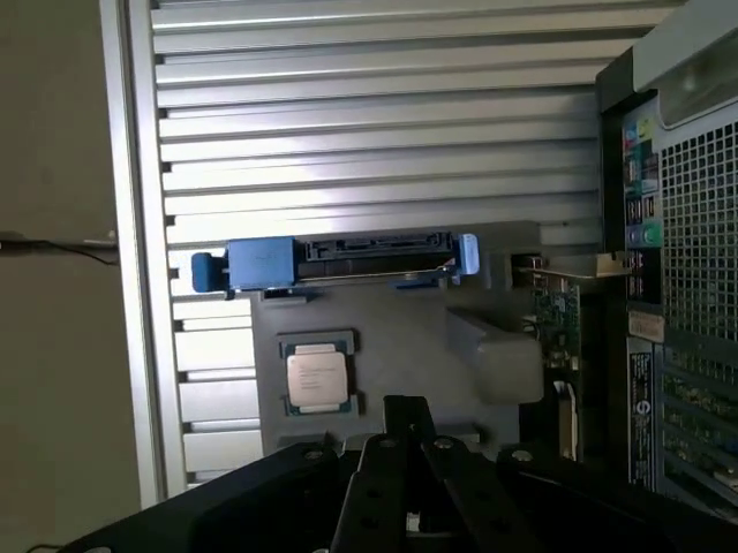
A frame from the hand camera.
Seen from the camera, the cpu at <318, 377> lies at a depth of 32 cm.
The camera sees the spot at pixel <533, 280> at a depth of 28 cm.
From the viewpoint of this photo, the spot at pixel <88, 232> is 115 cm away.
From the lens, the spot at pixel <31, 441> is about 119 cm away.
The spot at pixel <88, 363> is at a depth of 117 cm.
The segment joining the cpu at <318, 377> and the spot at pixel <533, 280> has a length of 16 cm.
From the viewpoint of this photo, the spot at pixel <99, 404> is 117 cm away.
